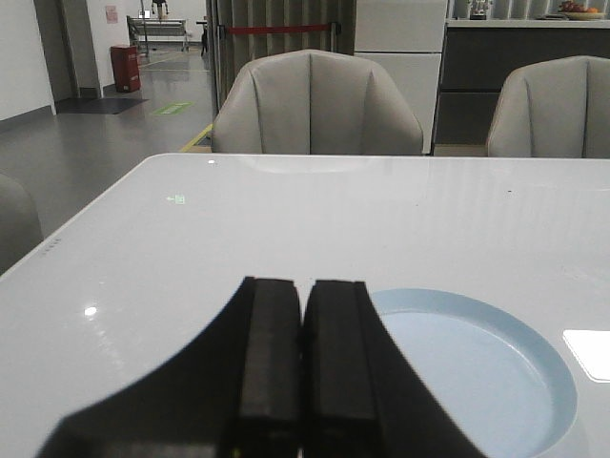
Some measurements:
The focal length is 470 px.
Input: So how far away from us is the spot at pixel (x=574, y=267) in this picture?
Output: 50.7 centimetres.
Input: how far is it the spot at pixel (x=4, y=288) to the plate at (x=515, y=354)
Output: 48.3 centimetres.
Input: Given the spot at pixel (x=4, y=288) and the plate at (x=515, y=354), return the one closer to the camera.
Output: The plate at (x=515, y=354).
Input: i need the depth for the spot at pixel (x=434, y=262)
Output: 51.8 centimetres.
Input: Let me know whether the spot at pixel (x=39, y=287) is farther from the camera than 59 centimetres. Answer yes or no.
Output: No.
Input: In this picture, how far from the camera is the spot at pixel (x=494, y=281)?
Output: 48.2 centimetres.
